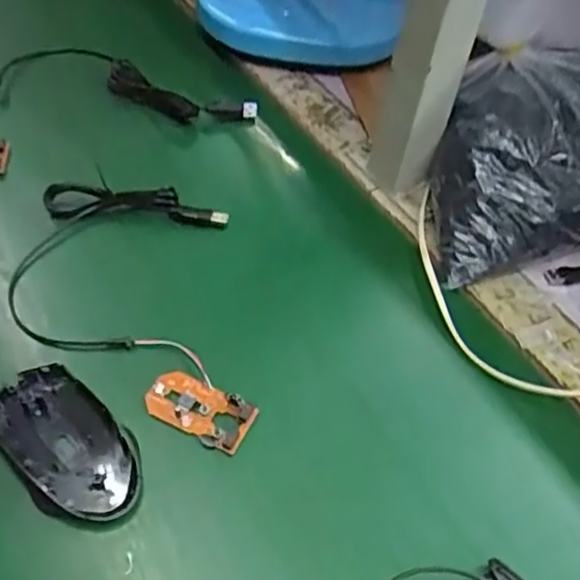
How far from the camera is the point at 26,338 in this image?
0.448 metres

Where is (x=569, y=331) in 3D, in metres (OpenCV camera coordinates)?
(0.202, 0.031, 0.493)

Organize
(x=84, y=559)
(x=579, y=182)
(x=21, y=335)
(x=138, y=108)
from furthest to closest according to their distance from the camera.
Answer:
(x=138, y=108)
(x=579, y=182)
(x=21, y=335)
(x=84, y=559)

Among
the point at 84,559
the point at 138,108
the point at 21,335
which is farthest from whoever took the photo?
the point at 138,108

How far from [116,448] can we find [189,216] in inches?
7.97

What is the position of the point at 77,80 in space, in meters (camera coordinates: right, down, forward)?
(-0.195, -0.191, 0.623)

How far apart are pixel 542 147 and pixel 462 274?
10.9cm

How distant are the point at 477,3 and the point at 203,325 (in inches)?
11.12

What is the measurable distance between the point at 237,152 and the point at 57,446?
0.339 metres

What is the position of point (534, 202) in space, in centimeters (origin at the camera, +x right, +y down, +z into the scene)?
(17.8, -6.3, 50.3)

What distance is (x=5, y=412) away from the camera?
1.336 ft

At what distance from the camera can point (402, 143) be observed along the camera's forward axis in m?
0.526

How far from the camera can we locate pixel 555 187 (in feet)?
1.662

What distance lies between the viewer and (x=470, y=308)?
504 mm

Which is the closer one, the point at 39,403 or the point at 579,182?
the point at 39,403

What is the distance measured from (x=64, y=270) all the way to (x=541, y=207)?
13.93 inches

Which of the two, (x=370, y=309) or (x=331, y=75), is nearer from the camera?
(x=370, y=309)

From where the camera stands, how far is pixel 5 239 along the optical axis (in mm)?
513

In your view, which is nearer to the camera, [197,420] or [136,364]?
[197,420]

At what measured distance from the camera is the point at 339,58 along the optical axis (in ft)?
2.194

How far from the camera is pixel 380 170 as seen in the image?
568mm

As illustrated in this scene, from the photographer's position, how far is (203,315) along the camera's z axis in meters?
0.487

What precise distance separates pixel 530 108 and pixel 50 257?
38.0cm
